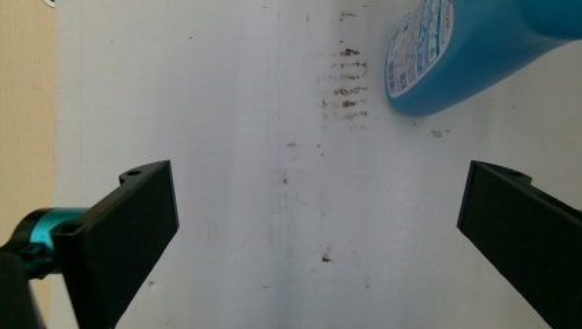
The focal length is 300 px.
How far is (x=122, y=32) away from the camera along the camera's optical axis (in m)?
0.266

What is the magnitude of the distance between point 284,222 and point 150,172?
7.15 inches

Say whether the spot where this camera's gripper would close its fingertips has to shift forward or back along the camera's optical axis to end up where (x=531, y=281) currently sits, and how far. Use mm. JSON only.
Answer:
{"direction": "back", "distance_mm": 41}

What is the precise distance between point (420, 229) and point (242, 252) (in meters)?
0.155

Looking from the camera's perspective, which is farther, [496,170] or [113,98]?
[113,98]

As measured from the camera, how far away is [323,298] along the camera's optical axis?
25.6 cm

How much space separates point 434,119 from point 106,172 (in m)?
0.292

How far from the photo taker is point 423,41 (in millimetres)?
179

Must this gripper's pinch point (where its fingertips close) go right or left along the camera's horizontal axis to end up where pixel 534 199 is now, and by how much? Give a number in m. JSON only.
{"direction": "right", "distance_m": 0.049}

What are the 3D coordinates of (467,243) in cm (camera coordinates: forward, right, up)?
(25.5, 15.1, -6.8)

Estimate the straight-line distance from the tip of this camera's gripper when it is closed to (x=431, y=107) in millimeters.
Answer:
146

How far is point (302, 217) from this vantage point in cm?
25.8

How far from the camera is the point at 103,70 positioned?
266 mm

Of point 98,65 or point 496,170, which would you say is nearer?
point 496,170

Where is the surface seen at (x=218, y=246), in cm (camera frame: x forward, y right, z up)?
(25.9, -6.3, -7.1)

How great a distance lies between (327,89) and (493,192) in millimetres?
191

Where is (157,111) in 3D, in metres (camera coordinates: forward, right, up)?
(0.264, -0.119, 0.047)

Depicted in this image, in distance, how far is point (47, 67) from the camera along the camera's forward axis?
0.289 meters

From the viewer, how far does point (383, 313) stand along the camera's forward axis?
0.836ft

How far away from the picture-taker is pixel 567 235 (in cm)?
6.3

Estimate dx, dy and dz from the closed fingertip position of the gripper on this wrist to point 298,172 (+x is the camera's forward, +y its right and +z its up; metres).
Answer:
(0.145, -0.003, 0.001)

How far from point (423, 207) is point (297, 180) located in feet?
0.365

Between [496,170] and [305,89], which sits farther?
[305,89]

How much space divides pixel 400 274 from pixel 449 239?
0.052m

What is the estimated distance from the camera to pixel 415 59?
7.51 inches
